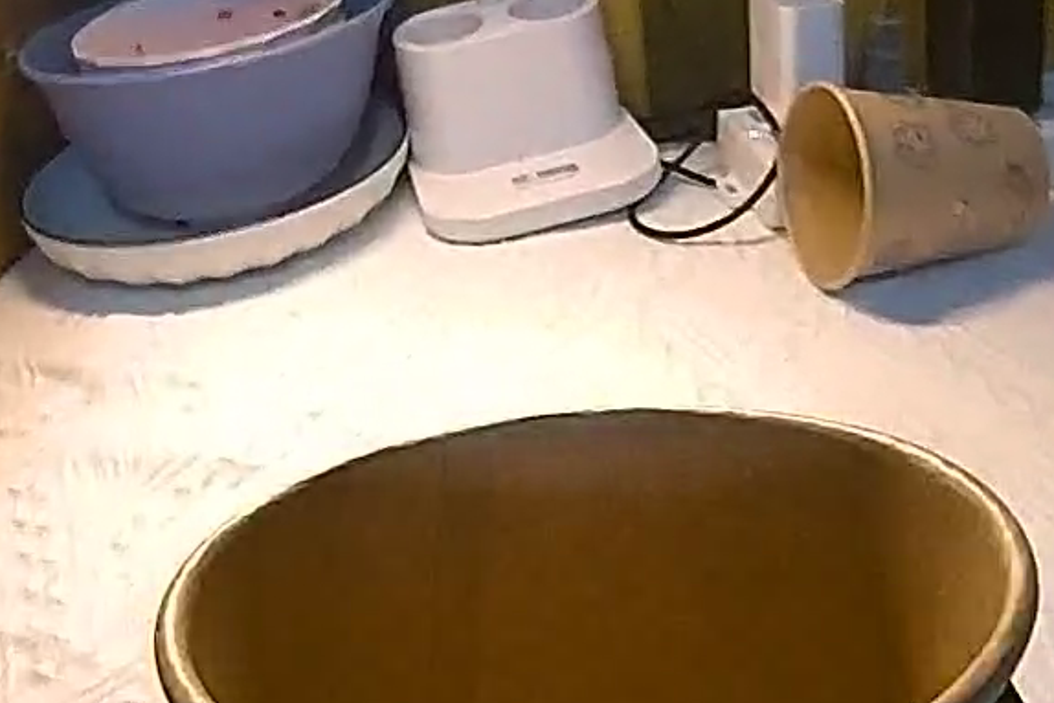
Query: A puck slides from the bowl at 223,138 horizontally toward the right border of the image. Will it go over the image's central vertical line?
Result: Yes.
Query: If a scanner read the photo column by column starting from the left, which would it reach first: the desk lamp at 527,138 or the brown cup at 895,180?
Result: The desk lamp.
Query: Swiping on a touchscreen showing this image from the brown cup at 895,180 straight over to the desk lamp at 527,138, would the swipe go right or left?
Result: Left.
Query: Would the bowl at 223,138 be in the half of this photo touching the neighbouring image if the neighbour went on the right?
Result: No.
